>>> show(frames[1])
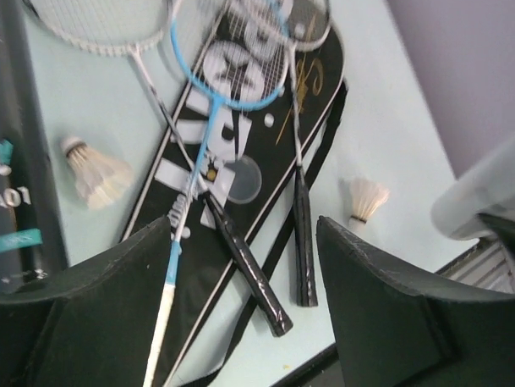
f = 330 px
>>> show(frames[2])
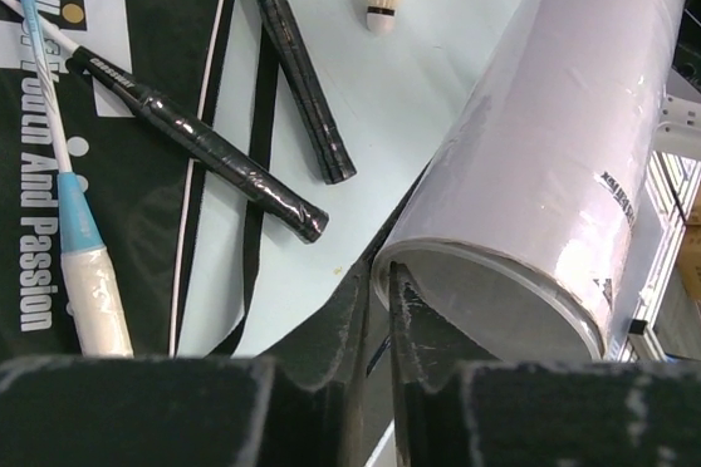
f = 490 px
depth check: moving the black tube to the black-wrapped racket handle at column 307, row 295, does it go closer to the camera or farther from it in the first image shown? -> Farther
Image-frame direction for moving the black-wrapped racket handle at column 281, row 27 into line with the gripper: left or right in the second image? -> Right
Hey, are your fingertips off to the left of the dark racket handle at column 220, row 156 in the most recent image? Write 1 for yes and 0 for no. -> 0
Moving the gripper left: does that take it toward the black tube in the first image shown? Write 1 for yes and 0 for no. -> 1
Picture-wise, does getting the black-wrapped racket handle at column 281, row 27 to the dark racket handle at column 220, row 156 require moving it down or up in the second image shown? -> Down
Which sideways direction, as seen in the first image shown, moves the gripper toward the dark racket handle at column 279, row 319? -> Right
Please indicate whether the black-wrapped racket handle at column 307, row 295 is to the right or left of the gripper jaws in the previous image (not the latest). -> Right
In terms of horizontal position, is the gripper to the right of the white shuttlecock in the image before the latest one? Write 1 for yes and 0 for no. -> 1
